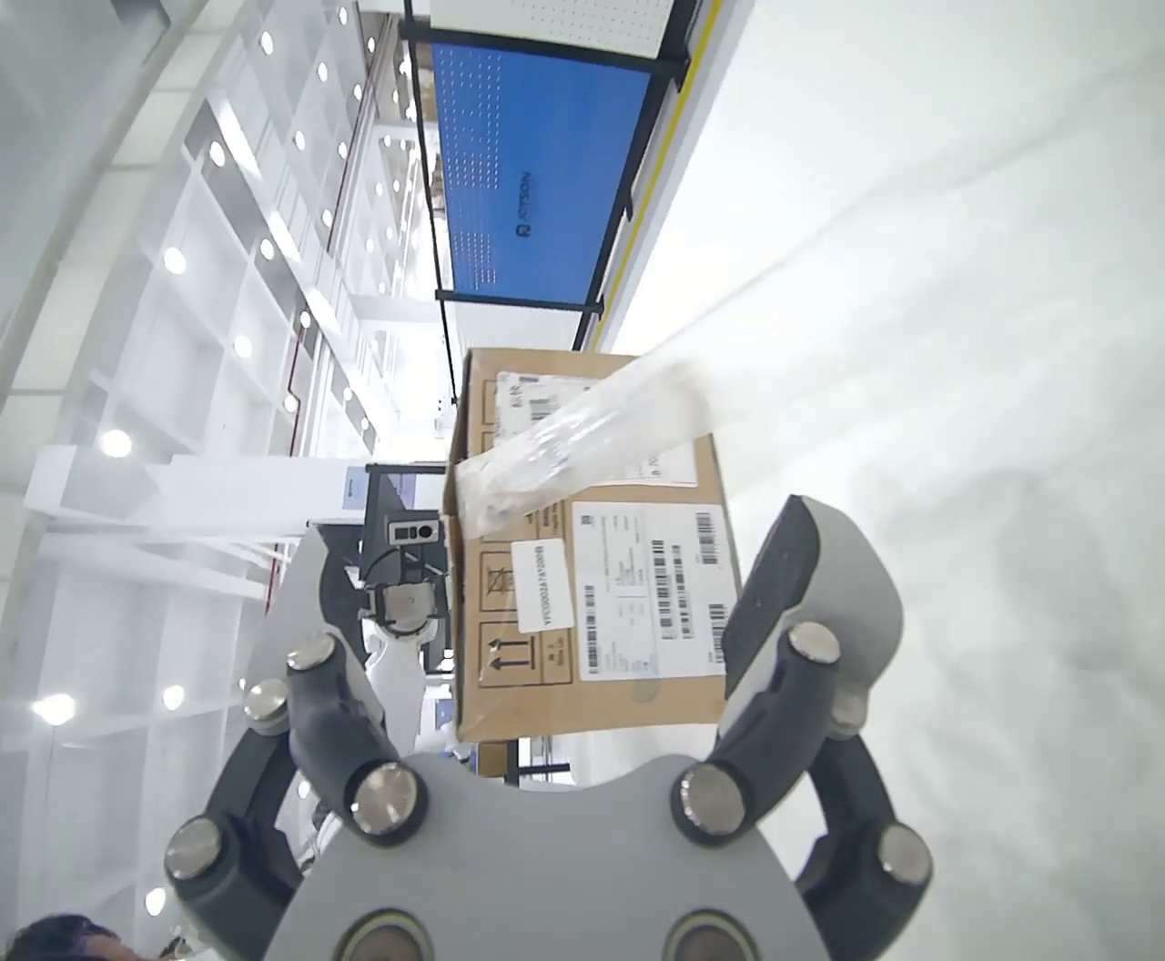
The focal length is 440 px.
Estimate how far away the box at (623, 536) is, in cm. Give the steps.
Real size ≈ 16.9 cm
Endpoints: (449, 547), (728, 530)
Apparent size = √((728 - 449)² + (547 - 530)²) = 280 px
Depth = focal length · real size / apparent size = 440 · 16.9 / 280 = 26.6 cm
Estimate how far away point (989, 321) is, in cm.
12.6
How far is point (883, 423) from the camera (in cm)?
16.7
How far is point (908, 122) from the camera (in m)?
0.145
